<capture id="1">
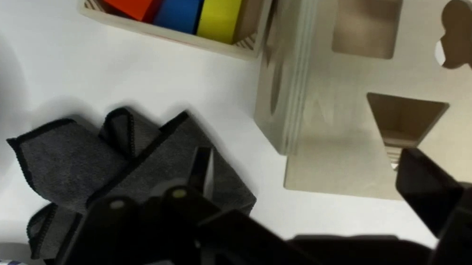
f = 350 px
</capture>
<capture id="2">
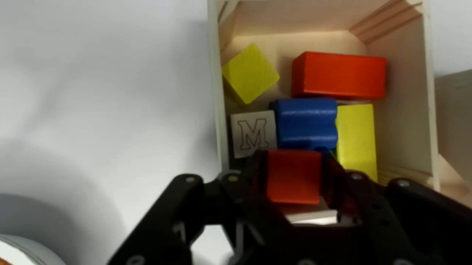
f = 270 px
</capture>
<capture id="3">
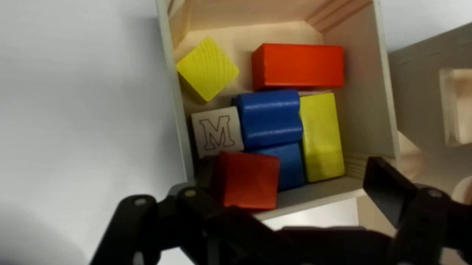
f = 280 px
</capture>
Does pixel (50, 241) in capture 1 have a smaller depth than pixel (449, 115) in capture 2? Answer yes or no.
no
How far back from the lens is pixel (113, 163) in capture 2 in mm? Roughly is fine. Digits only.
204
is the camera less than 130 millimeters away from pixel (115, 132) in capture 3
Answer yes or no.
no
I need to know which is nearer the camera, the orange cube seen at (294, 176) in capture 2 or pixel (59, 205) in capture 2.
orange cube seen at (294, 176) in capture 2
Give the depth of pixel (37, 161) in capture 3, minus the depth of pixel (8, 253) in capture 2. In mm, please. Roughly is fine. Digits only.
42
